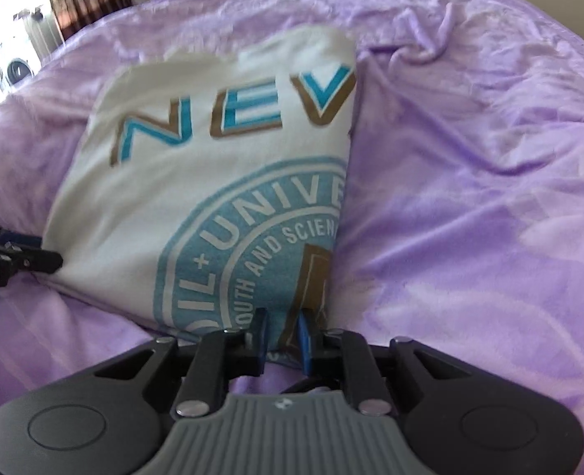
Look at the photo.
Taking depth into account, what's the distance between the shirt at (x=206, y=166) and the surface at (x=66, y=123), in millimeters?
About 233 millimeters.

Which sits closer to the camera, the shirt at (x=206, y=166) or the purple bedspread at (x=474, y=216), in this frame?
The purple bedspread.

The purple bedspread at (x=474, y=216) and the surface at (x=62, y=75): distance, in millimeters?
About 554 millimeters.

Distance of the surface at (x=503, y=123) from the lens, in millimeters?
About 221 millimeters.

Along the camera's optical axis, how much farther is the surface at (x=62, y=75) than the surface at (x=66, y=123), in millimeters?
About 71 millimeters.

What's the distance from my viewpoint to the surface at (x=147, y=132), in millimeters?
About 213 millimeters.

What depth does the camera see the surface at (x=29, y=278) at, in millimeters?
About 162 millimeters.

